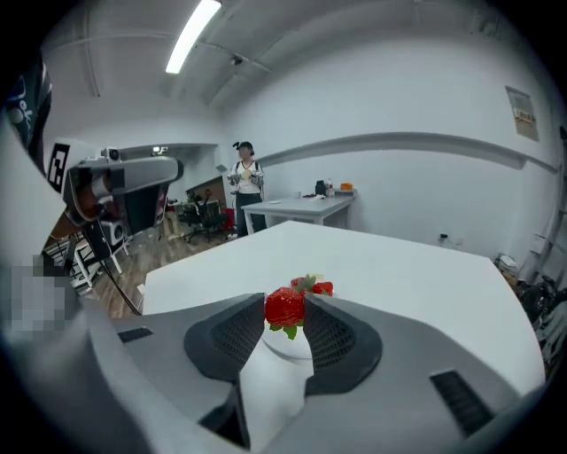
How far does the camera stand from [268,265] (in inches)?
14.04

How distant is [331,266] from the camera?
328 millimetres

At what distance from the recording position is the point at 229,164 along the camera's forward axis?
2927 mm

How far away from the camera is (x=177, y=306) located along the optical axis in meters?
0.22

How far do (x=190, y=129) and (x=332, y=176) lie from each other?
2971 mm

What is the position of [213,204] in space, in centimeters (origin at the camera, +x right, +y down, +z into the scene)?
(-205.4, -61.3, 359.0)

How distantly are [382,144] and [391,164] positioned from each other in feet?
0.83

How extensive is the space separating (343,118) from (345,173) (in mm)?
680

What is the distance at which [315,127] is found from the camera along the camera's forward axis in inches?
59.18

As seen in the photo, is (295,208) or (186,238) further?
(186,238)

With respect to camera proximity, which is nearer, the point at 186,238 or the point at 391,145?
the point at 391,145

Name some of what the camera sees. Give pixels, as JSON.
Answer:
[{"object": "person", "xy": [246, 182]}]

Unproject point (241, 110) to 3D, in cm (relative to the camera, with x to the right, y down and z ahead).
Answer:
(-86.7, -234.5, 216.3)

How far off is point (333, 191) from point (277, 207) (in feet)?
2.67

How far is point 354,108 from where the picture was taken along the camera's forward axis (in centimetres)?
113.6

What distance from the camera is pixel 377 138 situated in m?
1.19

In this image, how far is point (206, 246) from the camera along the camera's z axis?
2.38 metres

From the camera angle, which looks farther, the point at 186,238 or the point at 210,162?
the point at 210,162
